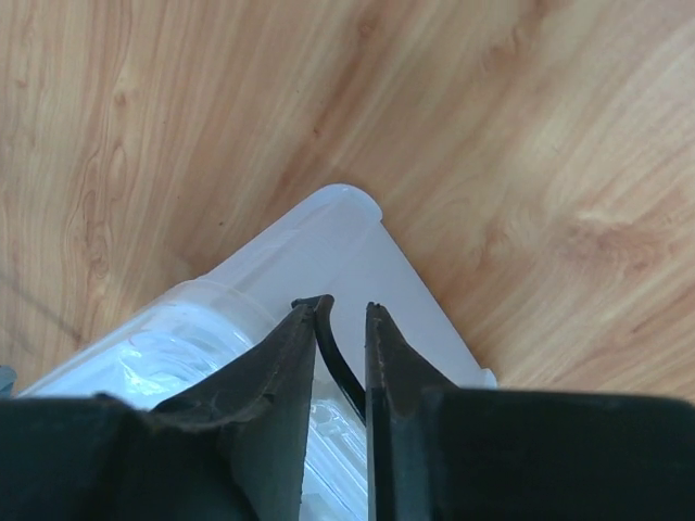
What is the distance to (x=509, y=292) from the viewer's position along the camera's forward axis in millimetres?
236

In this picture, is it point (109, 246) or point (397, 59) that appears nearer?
point (397, 59)

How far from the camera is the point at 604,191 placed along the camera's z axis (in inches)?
7.68

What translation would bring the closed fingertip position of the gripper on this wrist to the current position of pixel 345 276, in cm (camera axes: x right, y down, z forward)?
(0.4, -1.0, 5.6)

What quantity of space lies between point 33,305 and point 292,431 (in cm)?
43.0

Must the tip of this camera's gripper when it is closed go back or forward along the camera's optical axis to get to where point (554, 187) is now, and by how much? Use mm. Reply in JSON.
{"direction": "forward", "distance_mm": 53}

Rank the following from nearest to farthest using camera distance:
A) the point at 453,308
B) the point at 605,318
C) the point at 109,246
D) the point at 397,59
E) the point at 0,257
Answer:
the point at 397,59 → the point at 605,318 → the point at 453,308 → the point at 109,246 → the point at 0,257

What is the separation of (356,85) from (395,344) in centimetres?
14.9

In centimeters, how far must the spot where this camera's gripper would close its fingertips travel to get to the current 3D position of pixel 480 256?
11.1

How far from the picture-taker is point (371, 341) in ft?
0.358

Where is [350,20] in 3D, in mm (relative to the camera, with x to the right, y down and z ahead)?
(1, -105, 202)

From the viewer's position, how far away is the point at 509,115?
0.195 metres

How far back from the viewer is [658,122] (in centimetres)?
17.6

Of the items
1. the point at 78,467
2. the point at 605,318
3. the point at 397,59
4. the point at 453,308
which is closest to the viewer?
the point at 78,467

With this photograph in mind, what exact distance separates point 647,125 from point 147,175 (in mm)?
271

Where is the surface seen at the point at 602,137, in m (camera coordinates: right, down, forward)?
(0.103, -0.050, 0.186)

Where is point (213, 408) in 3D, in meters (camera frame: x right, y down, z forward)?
(-0.020, 0.022, 0.070)

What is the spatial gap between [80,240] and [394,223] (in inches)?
10.07

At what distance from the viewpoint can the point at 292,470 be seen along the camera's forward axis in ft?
0.363

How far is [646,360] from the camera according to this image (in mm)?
225

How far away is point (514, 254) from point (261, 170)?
14.2cm

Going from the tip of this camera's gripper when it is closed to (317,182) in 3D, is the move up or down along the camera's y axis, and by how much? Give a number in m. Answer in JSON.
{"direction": "up", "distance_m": 0.059}

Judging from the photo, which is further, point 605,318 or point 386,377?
point 605,318

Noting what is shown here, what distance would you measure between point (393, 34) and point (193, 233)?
179 mm

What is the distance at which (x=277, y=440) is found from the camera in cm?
8.9

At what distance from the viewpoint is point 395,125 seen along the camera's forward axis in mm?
217

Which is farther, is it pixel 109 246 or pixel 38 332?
pixel 38 332
